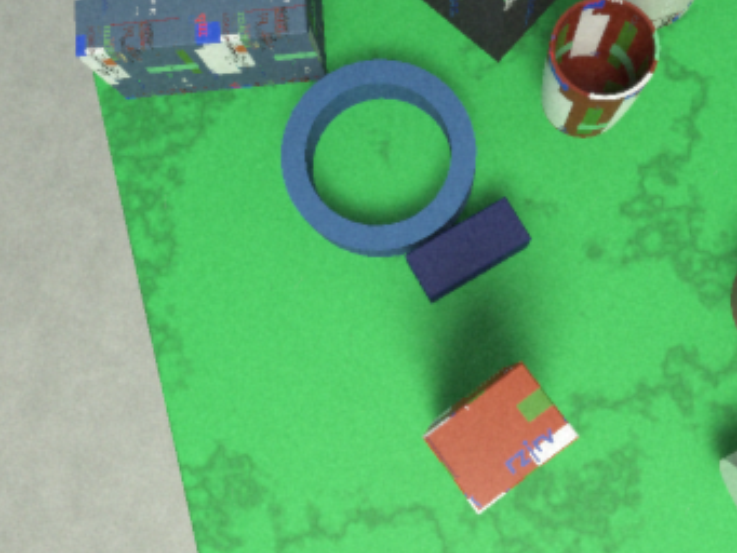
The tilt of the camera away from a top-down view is 10 deg.
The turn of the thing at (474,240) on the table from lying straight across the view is 30 deg.
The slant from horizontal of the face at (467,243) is 0 deg.
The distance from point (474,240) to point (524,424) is 129 millimeters.
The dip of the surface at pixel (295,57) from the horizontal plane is 90 deg.
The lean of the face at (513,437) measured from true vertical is 90 deg.
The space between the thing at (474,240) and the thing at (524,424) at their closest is 48 millimeters.
